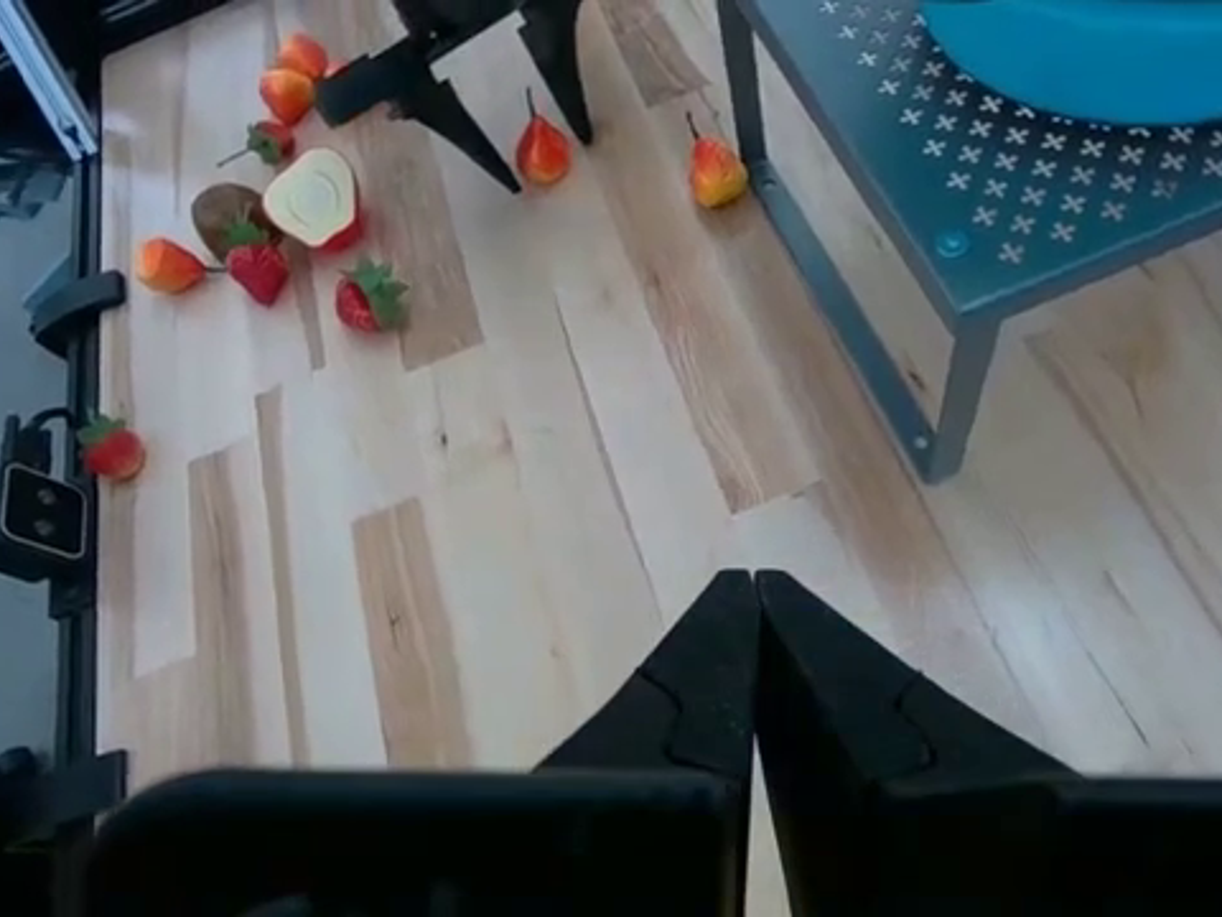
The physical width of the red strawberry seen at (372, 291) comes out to 34 mm.
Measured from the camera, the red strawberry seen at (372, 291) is 435 mm away.
